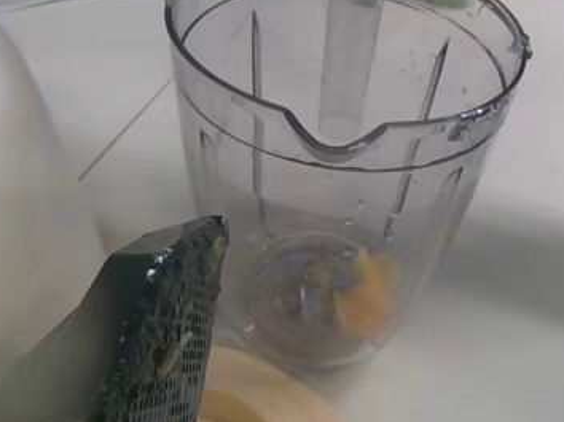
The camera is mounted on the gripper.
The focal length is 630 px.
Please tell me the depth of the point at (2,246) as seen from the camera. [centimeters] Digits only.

25.5

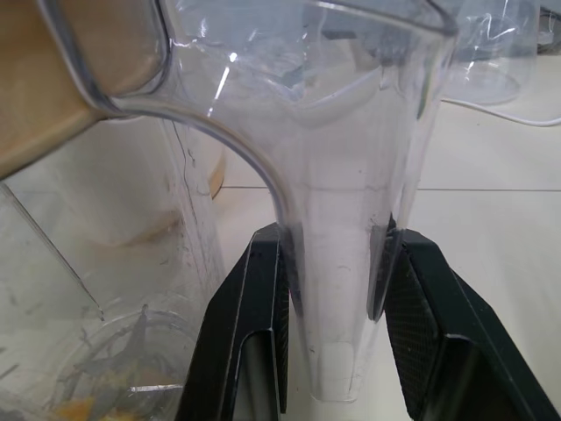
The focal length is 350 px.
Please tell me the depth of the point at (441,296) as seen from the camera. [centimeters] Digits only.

6.3

